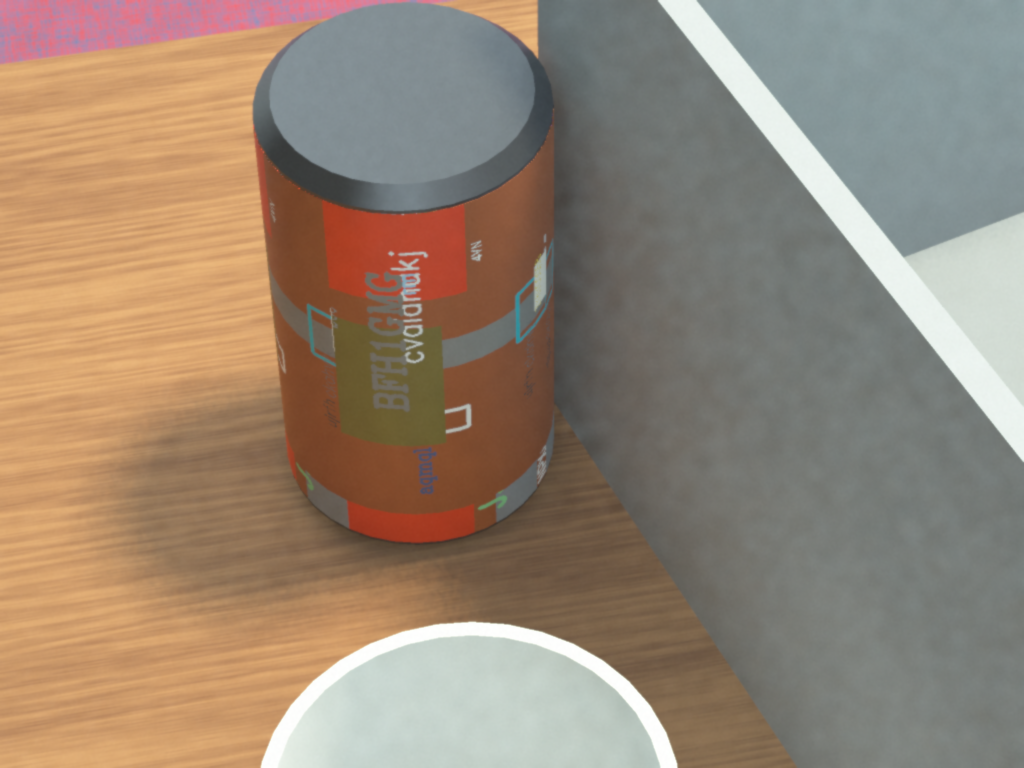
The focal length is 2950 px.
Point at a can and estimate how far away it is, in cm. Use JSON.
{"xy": [411, 267], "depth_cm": 63.9}
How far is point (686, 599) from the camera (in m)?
0.704
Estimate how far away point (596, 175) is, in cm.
65.9
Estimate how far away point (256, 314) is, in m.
0.767
